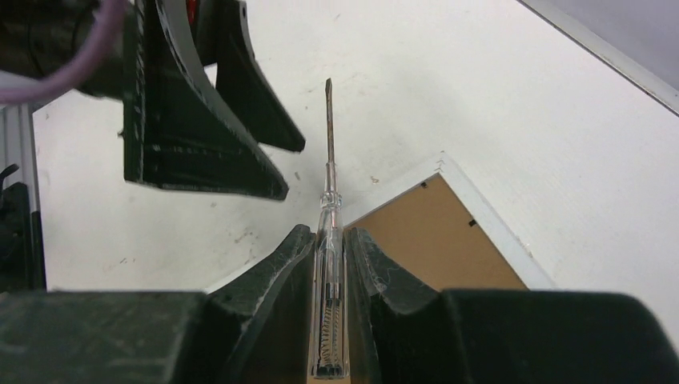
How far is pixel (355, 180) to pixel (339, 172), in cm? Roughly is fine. As the crow flies, pixel (355, 180) to pixel (339, 172) is 2 cm.
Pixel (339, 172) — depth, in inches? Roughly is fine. Pixel (339, 172) has a depth from the camera of 16 in.
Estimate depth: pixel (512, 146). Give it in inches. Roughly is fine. Measured from the camera, pixel (512, 146) is 14 in away.
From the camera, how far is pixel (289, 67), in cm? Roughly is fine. The distance from the camera to pixel (289, 67) is 48 cm.
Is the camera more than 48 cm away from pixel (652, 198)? No
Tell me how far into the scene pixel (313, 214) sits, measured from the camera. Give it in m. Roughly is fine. The z-distance from the camera to pixel (313, 214) is 0.38 m.
